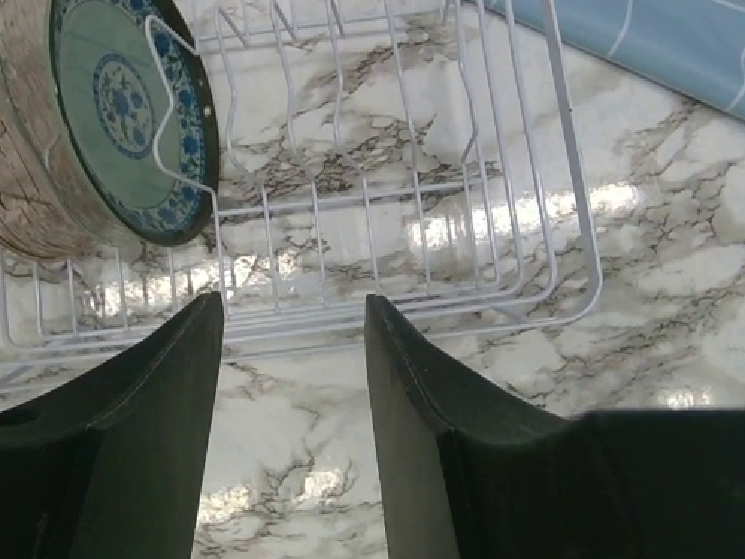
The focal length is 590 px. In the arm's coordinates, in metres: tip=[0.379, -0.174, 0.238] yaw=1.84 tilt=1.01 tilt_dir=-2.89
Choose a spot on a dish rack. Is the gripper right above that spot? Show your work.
Dish rack: pixel (397, 132)
Where the gripper would land: (296, 313)
Gap right in the picture ≈ 0.064 m
Gap up in the picture ≈ 0.116 m
Picture right, in the arm's axes = (cos(yaw), sin(yaw)) = (cos(1.84), sin(1.84)) = (-0.266, 0.964)
Picture up, in the arm's axes = (-sin(yaw), cos(yaw)) = (-0.964, -0.266)
Move = gap right × picture right + gap up × picture up = 0.064 × (-0.266, 0.964) + 0.116 × (-0.964, -0.266) = (-0.129, 0.031) m
Target = tip + move = (0.379, -0.174) + (-0.129, 0.031) = (0.250, -0.143) m
Distance to move = √((-0.129)² + 0.031²) = 0.133 m
Lined up (within 0.02 m)? 0.133 ≥ 0.02, so no
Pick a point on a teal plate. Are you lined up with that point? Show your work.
Teal plate: pixel (115, 94)
Where the gripper would land: (296, 313)
Gap right in the picture ≈ -0.092 m
Gap up in the picture ≈ 0.108 m
Picture right, in the arm's axes = (cos(yaw), sin(yaw)) = (cos(1.84), sin(1.84)) = (-0.266, 0.964)
Picture up, in the arm's axes = (-sin(yaw), cos(yaw)) = (-0.964, -0.266)
Move = gap right × picture right + gap up × picture up = -0.092 × (-0.266, 0.964) + 0.108 × (-0.964, -0.266) = (-0.080, -0.117) m
Target = tip + move = (0.379, -0.174) + (-0.080, -0.117) = (0.299, -0.291) m
Distance to move = √((-0.080)² + (-0.117)²) = 0.142 m
Lined up (within 0.02 m)? 0.142 ≥ 0.02, so no
